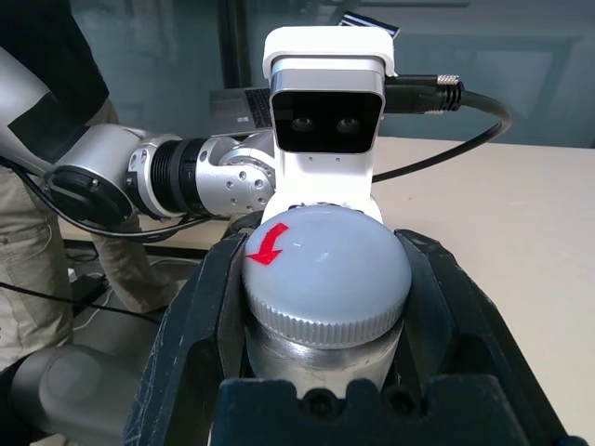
Roughly how far is pixel (342, 336) from the red arrow @ (268, 243) in the actual scene (mm)? Tell me briefly.

~37 mm

distance camera pixel (342, 336)
(in mm) Tell me briefly.

Depth: 96 mm.

depth of the red arrow @ (268, 243)
(in mm) Tell me briefly.

116 mm or so.

Find the distance between pixel (312, 276) and the camera. (in mm) Tell me briefly.

Approximately 105 mm.

In terms of distance to the camera, which is greater: pixel (243, 143) or pixel (541, 241)? Tell me briefly.

The farther one is pixel (541, 241).

Of the two, pixel (257, 281) and pixel (535, 289), which one is farther back? Tell me briefly.

pixel (535, 289)

Could you tell me how far apart pixel (257, 281) and pixel (535, 289) really are (mm)? Tell me briefly.

Close to 364 mm.

